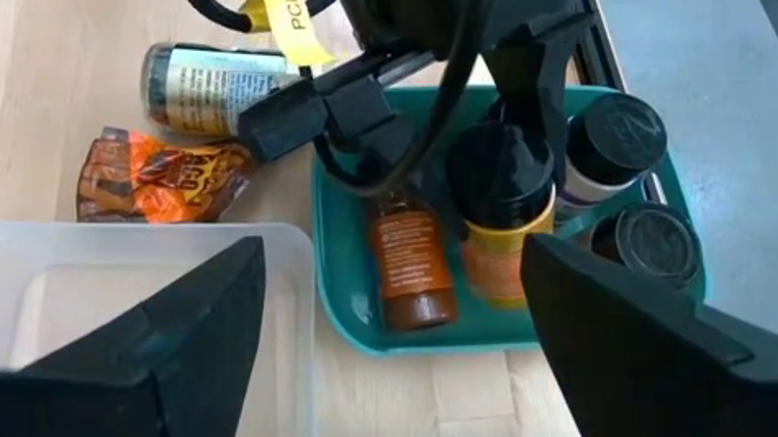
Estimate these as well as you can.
Counting sideways only, which of the brown bottle @ [407, 265] or the orange-brown packet @ [158, 184] sits farther from the right side of the frame? -> the orange-brown packet
Suppose the picture is spun 180°: on which side of the orange-brown packet @ [158, 184] does the brown bottle @ [407, 265] land, right or left? -> left
Hooking the green-labelled jar @ [208, 87] and towing it leftward across the picture would take it which way, toward the centre or away from the centre? -> away from the centre
